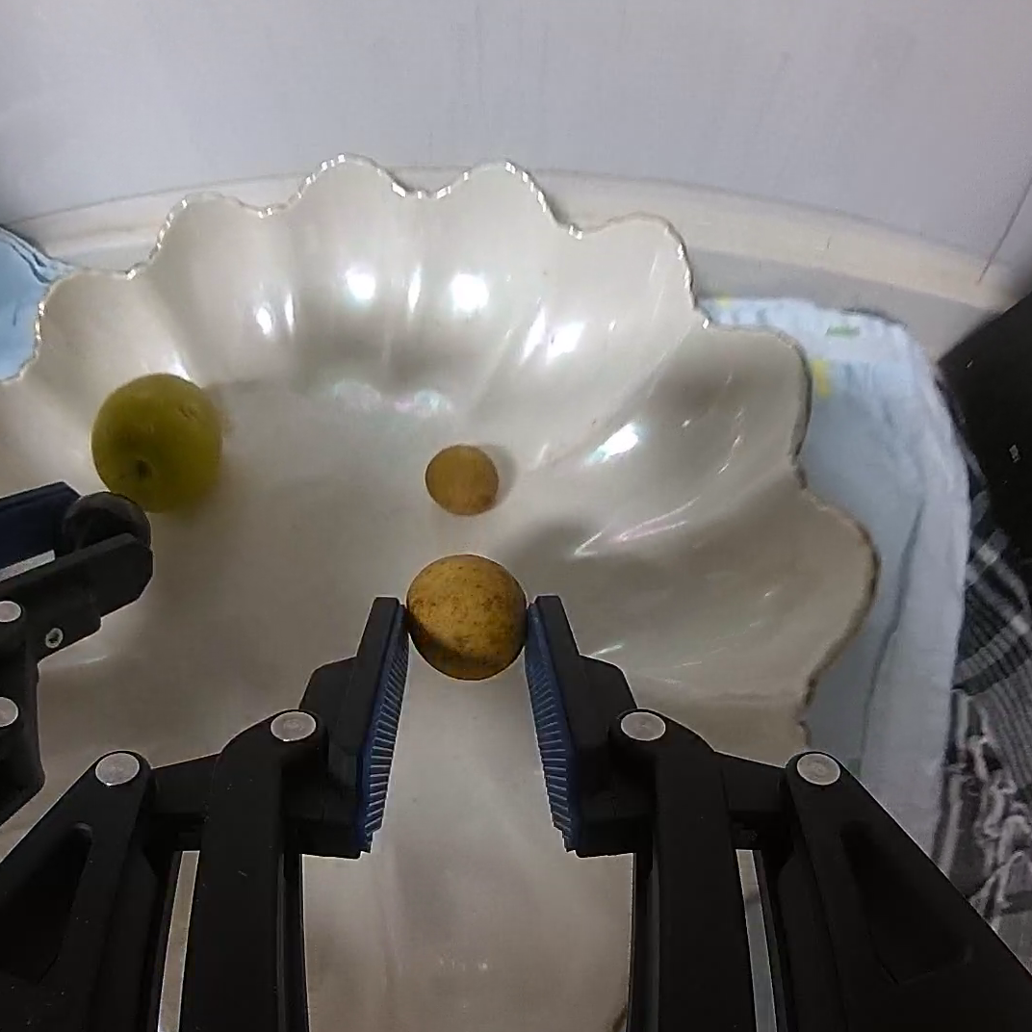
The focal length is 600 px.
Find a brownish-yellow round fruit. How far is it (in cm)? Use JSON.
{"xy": [465, 606], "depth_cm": 11.4}
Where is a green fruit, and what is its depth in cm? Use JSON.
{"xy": [155, 440], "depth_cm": 17.3}
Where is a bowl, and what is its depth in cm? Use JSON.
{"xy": [369, 322], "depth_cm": 22.3}
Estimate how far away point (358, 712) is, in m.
0.083
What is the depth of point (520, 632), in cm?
11.5
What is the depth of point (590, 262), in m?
0.189
